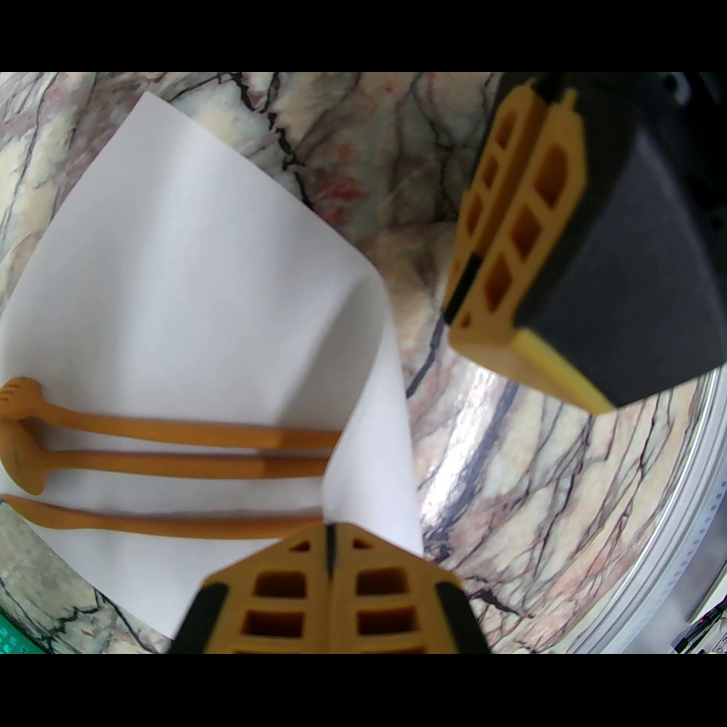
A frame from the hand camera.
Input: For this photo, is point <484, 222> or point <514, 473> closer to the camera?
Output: point <484, 222>
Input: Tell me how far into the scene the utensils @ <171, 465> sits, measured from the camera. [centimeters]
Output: approximately 12.0 cm
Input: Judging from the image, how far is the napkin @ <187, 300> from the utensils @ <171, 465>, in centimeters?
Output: approximately 5.7 cm
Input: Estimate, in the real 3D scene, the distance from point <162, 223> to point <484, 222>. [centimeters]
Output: approximately 10.0 cm
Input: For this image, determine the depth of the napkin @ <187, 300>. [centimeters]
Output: approximately 11.8 cm
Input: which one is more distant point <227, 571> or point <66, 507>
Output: point <66, 507>
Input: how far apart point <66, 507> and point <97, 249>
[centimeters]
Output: approximately 11.4 cm
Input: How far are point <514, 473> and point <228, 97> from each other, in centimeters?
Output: approximately 17.7 cm
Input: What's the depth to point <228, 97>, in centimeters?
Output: approximately 10.8 cm
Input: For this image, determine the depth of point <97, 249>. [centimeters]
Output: approximately 11.4 cm
